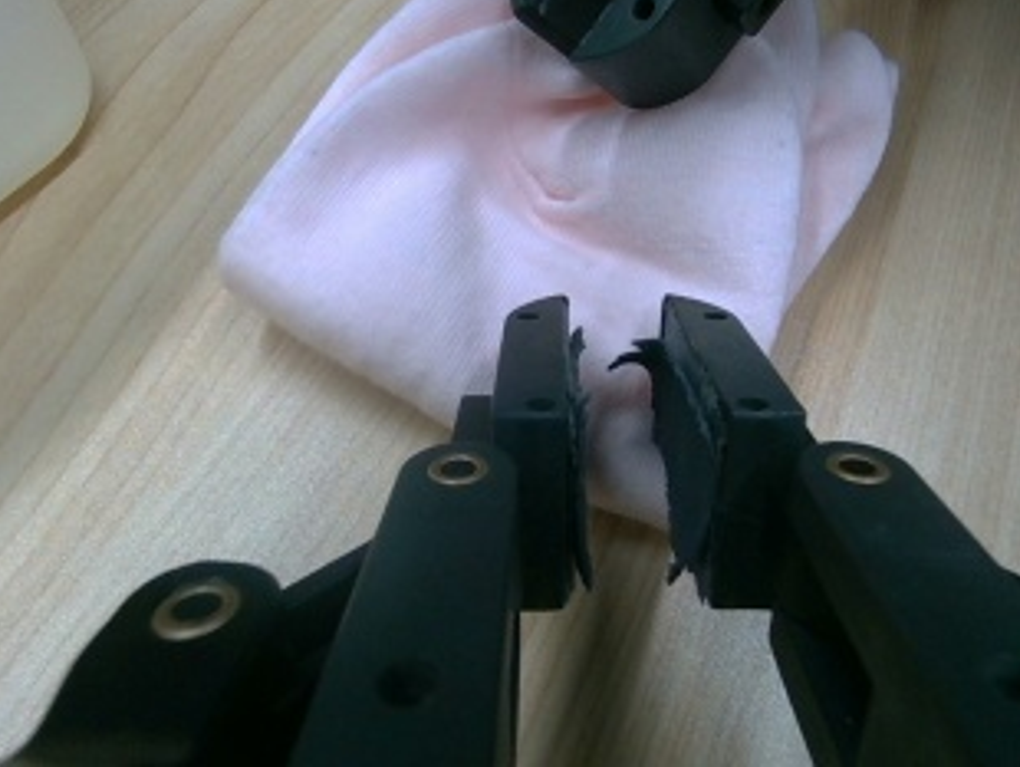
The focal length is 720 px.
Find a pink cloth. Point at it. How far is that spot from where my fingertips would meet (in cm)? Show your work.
Where the fingertips would meet: pixel (626, 385), depth ≈ 11.2 cm
Pink cloth: pixel (524, 192), depth ≈ 11.0 cm
Forward = object depth − fingertip depth = 11.0 − 11.2 = -0.2 cm
Right of the fingertips ≈ -1.6 cm
Down from the fingertips ≈ -3.0 cm
Total distance = √(forward² + right² + down²) = √((-0.2)² + (-1.6)² + (-3.0)²) = 3.4 cm
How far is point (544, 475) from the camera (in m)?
0.071
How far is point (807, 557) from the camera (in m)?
0.068
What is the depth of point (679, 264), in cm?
10.6
